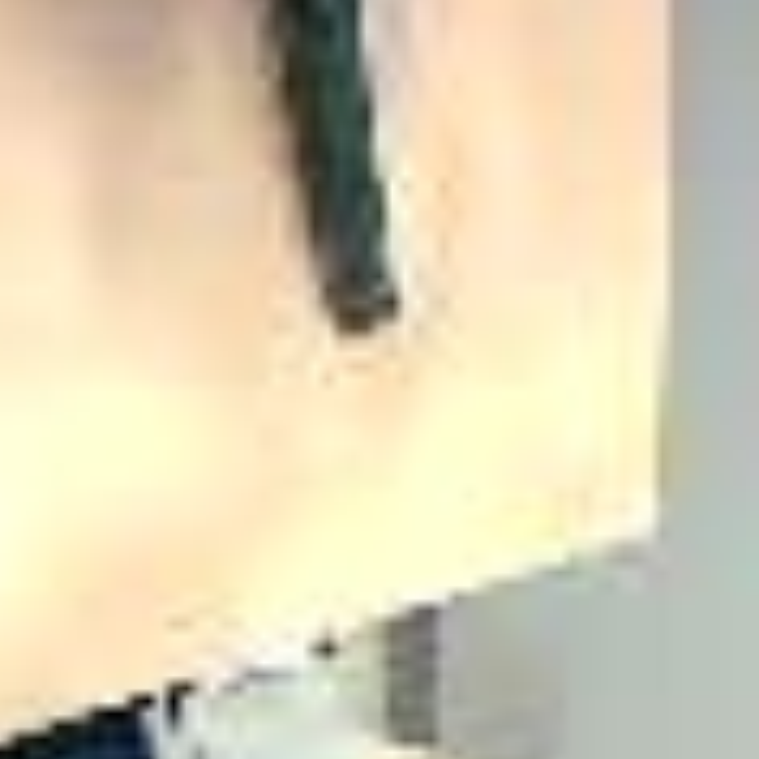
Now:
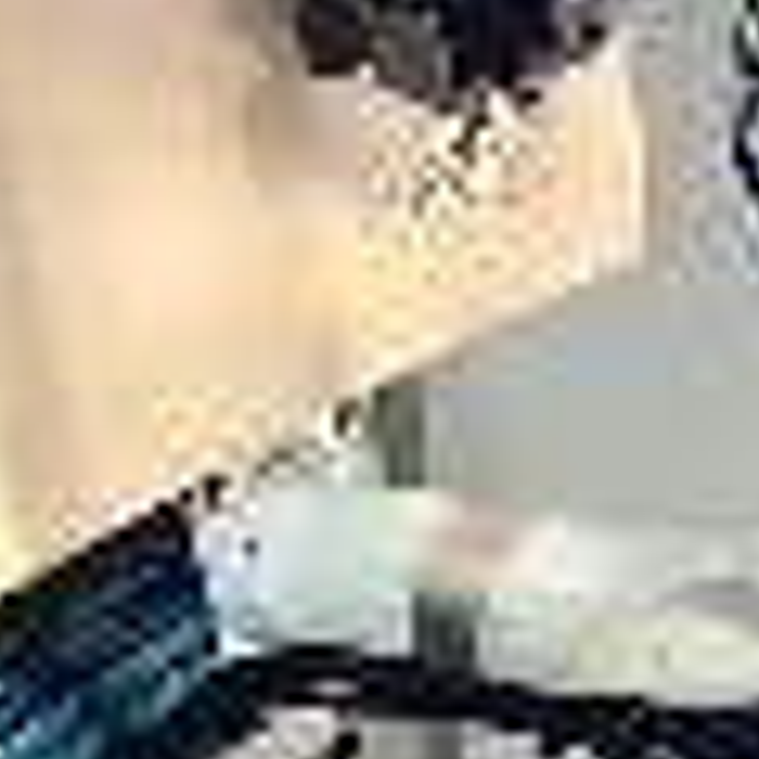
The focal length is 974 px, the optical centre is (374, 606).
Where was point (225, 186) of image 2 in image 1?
[245, 418]
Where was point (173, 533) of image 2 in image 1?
[133, 733]
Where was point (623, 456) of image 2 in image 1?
[615, 726]
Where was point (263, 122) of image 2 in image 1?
[290, 363]
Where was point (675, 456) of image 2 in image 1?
[665, 734]
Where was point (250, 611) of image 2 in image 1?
out of view
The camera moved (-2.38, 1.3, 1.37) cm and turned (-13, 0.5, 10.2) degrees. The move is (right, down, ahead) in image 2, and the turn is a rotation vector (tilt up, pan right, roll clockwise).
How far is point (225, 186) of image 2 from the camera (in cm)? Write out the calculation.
Same point in image 1: (245, 418)
Lens distortion: too large to triangulate
Depth by eye ≈ 41.5 cm
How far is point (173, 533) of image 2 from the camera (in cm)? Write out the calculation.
Same point in image 1: (133, 733)
Lens distortion: small
Without the rotation = (133, 733) rotated by (13, -0.5, -10.2) degrees = (133, 553)
Shift in x = 133 - 173 = -40 px
Pixels from centre = 133 - 374 = -241 px
Depth = (focal length × move right - pixels from centre × move ahead) / shift = (974 × (-2.38) - (-241) × 1.37) / (-40) = (-2318.12 - (-330.17)) / (-40) = -1987.95 / (-40) = 49.7 cm
